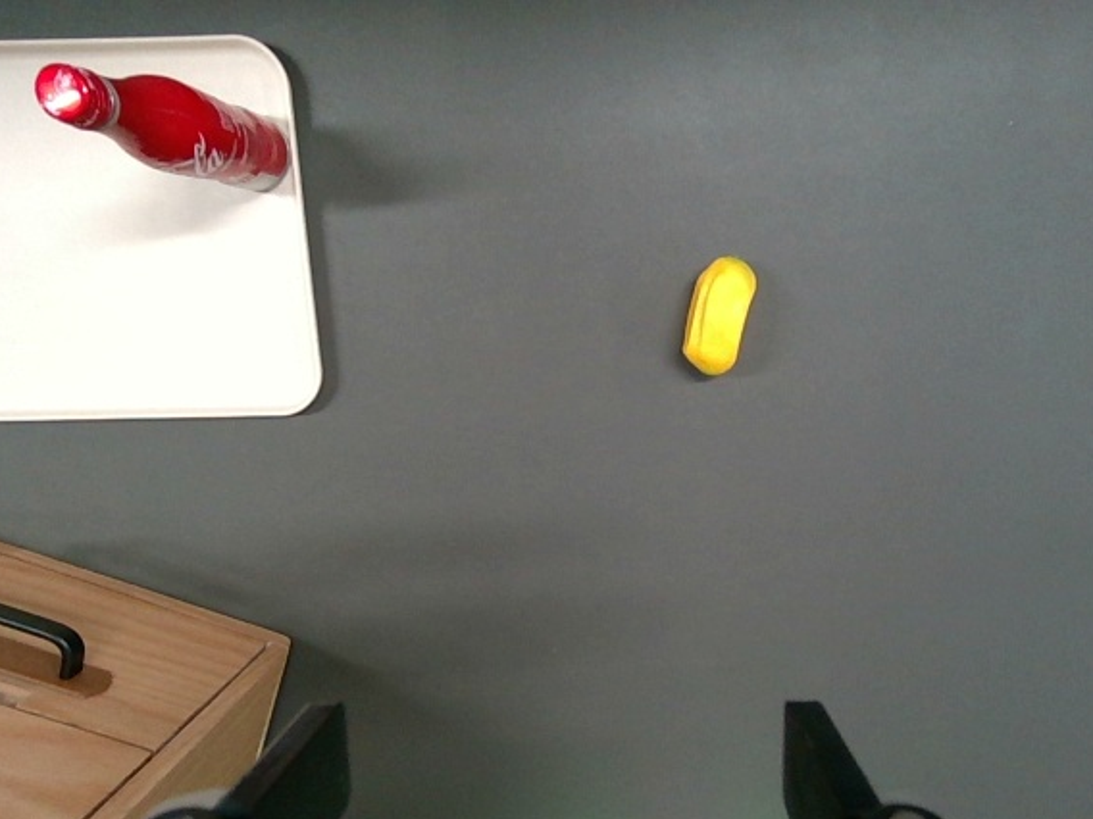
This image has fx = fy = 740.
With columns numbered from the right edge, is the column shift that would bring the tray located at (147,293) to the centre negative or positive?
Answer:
negative
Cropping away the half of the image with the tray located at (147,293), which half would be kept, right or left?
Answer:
right
